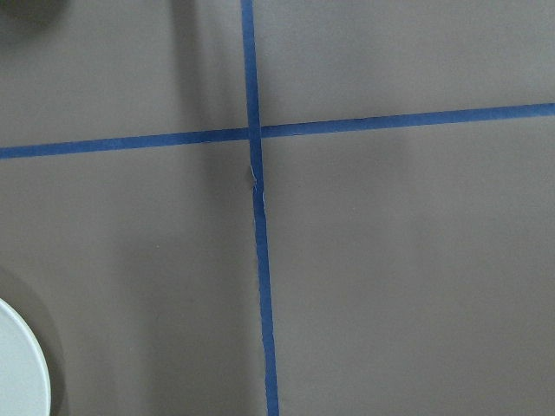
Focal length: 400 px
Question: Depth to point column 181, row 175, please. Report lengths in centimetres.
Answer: 34.0

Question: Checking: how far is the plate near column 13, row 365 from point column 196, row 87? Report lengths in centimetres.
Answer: 28.6

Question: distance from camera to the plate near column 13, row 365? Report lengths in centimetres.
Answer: 34.3

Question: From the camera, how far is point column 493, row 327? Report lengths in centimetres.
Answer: 32.7

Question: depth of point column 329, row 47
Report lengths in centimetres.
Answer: 33.4

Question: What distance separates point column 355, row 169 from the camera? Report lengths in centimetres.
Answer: 33.3

